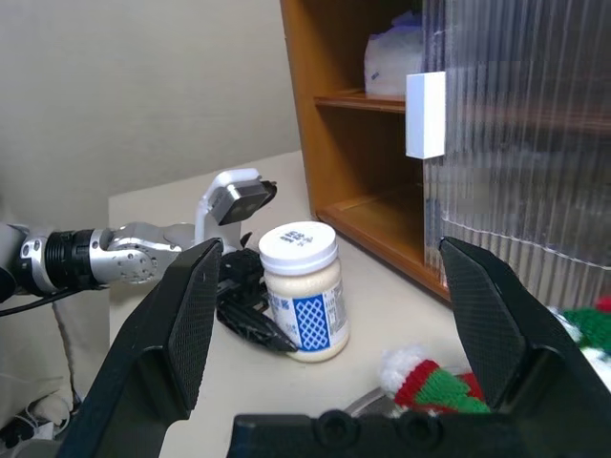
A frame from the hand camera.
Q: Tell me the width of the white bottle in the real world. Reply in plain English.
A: Probably around 0.055 m.
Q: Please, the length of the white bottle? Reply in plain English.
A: It comes to about 0.108 m.
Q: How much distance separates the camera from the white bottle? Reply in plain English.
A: 0.260 m from the camera.
